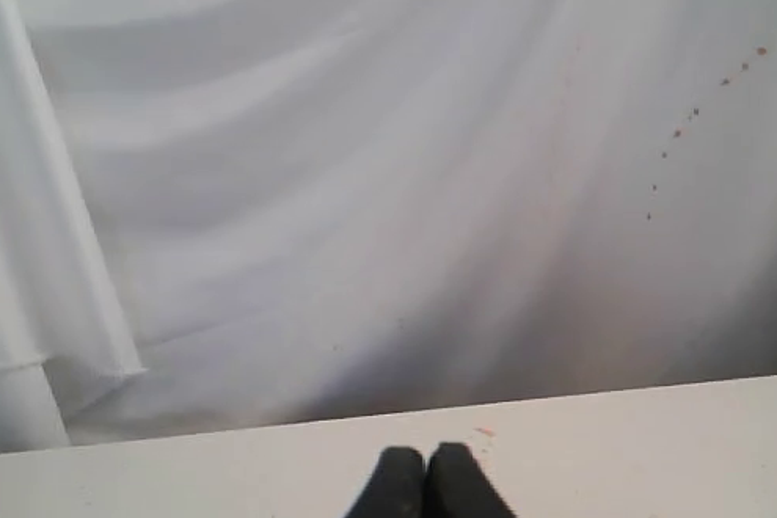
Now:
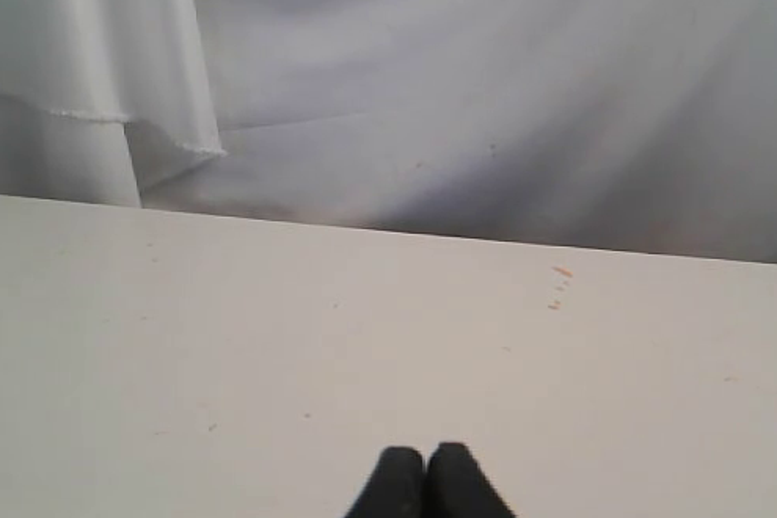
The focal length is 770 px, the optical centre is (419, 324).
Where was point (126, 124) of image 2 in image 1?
[44, 364]
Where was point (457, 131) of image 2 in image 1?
[363, 311]
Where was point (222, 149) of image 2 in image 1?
[142, 367]
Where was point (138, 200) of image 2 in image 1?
[65, 435]
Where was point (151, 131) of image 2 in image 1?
[70, 363]
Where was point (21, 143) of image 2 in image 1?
out of view
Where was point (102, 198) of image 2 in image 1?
[28, 443]
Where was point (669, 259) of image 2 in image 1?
[578, 399]
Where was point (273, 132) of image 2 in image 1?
[190, 343]
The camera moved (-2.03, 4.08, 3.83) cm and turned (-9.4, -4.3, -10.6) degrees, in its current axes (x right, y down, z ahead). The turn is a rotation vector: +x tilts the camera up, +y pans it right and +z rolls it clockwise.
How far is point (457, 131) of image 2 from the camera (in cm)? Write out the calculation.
Match in image 1: (363, 311)
Lens distortion: small
With the camera's turn undone = (363, 311) rotated by (9.4, 4.3, 10.6) degrees = (435, 179)
Parallax in y = 179 - 131 = 48 px
Pixels from centre = 179 - 324 = -145 px
Depth = (focal length * move down - pixels from centre * move ahead) / parallax = (770 * 4.08 - (-145) * 3.83) / 48 = (3141.6 - (-555.35)) / 48 = 3696.95 / 48 = 77.0 cm
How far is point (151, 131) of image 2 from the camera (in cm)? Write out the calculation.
Match in image 1: (70, 363)
Lens distortion: small
With the camera's turn undone = (70, 363) rotated by (9.4, 4.3, 10.6) degrees = (144, 179)
Parallax in y = 179 - 131 = 48 px
Pixels from centre = 179 - 324 = -145 px
Depth = (focal length * move down - pixels from centre * move ahead) / parallax = (770 * 4.08 - (-145) * 3.83) / 48 = (3141.6 - (-555.35)) / 48 = 3696.95 / 48 = 77.0 cm
